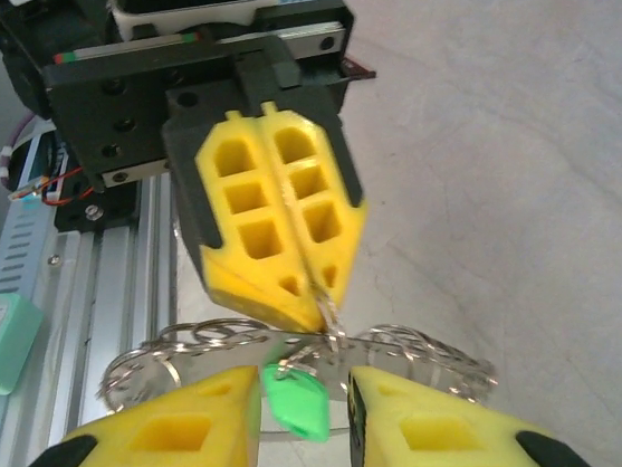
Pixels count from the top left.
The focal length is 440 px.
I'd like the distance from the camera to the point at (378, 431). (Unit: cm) approximately 6.5 cm
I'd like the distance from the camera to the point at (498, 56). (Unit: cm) approximately 50.0 cm
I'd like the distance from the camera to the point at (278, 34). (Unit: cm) approximately 14.2 cm
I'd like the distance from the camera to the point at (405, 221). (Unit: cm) approximately 36.1 cm
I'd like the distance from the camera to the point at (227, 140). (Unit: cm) approximately 12.0 cm
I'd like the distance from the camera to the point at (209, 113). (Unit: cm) approximately 12.4 cm
